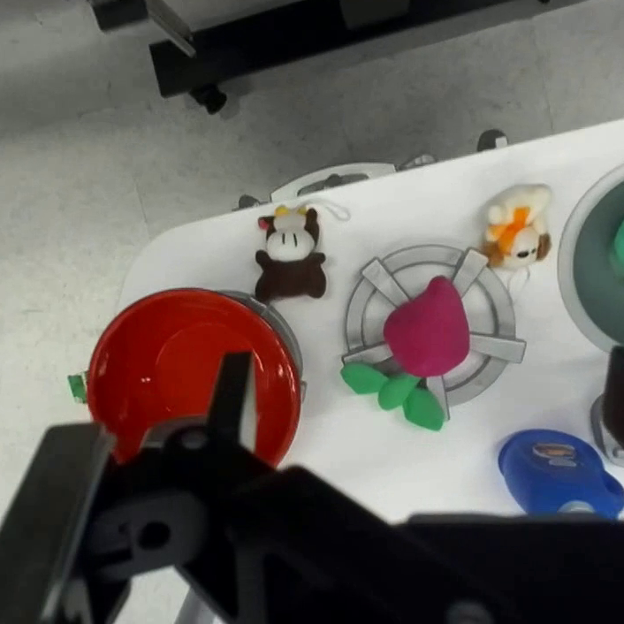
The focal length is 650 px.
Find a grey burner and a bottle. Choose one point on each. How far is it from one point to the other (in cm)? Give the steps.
Grey burner: pixel (498, 346), depth: about 50.1 cm
Bottle: pixel (550, 470), depth: about 45.6 cm
Offset in the image plane: about 8.8 cm
Depth offset = 50.1 - 45.6 = 4.5 cm
Distance = sqrt(offset in the image plane^2 + depth offset^2) = sqrt(8.8^2 + 4.5^2) = 9.9 cm
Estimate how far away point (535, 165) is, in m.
0.51
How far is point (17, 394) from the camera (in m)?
1.08
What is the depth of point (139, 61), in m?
0.98
